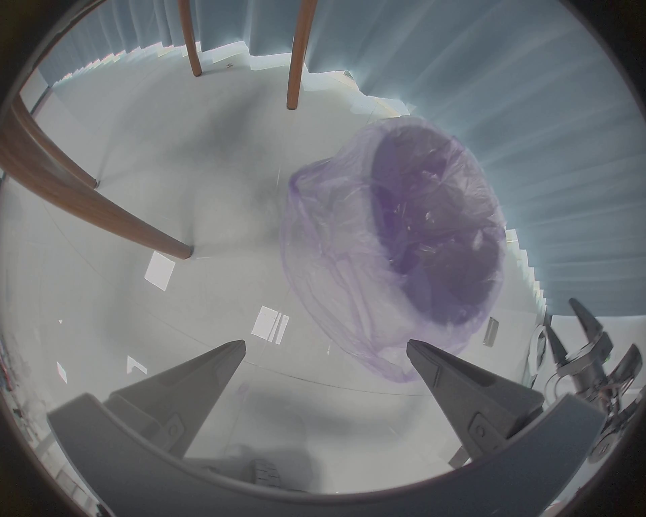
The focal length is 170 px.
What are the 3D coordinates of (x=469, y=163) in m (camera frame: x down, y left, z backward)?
(-0.120, -0.185, -0.162)

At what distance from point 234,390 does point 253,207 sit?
14.91 inches

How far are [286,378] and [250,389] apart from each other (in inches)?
3.25

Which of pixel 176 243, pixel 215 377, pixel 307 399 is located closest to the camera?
pixel 215 377

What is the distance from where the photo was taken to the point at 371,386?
364 mm

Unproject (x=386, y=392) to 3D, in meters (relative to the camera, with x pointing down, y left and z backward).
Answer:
(0.350, -0.166, -0.374)

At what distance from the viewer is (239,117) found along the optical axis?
0.323m

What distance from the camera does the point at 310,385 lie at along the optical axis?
32.7 cm

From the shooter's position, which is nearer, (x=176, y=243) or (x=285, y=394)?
(x=176, y=243)

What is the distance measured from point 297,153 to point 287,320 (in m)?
0.360

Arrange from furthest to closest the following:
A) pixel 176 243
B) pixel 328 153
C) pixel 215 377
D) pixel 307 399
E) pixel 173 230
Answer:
1. pixel 328 153
2. pixel 307 399
3. pixel 173 230
4. pixel 176 243
5. pixel 215 377

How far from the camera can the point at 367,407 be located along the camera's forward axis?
358mm

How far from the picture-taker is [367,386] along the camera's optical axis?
36.1cm

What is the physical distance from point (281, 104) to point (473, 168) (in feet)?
1.484

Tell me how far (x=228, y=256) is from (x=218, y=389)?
0.927ft

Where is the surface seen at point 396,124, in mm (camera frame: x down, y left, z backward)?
(-127, -70, -132)

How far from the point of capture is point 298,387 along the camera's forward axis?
12.59 inches

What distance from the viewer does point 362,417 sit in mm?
352

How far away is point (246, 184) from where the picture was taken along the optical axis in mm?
323

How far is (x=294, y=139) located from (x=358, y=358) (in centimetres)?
52.4

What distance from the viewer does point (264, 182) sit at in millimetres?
333

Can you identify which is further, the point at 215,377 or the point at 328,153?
the point at 328,153
